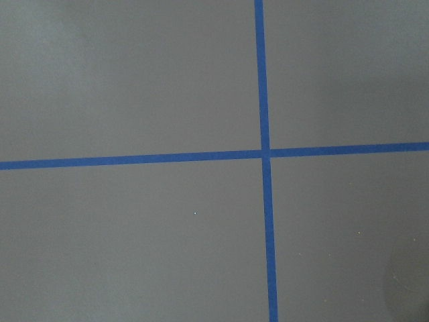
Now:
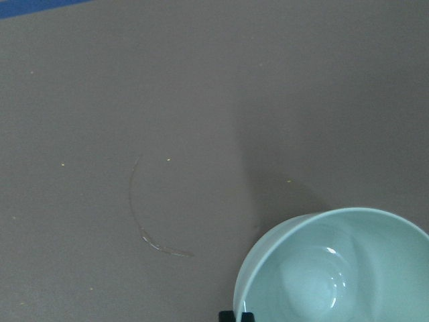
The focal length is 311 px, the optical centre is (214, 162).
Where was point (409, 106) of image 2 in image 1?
out of view
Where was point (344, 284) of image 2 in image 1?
out of view
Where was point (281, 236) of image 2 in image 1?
out of view
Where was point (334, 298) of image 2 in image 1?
out of view
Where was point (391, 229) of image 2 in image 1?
out of view
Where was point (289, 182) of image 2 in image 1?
out of view
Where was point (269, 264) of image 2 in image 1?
out of view
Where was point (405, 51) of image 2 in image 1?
out of view
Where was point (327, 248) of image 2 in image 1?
out of view
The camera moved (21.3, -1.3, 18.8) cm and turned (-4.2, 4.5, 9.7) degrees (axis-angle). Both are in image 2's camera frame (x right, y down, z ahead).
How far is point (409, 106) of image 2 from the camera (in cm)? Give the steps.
Match in image 1: out of view, so can't triangulate
Depth ≈ 20.0 cm
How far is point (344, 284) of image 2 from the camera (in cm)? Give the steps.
Match in image 1: out of view, so can't triangulate
Depth ≈ 19.6 cm
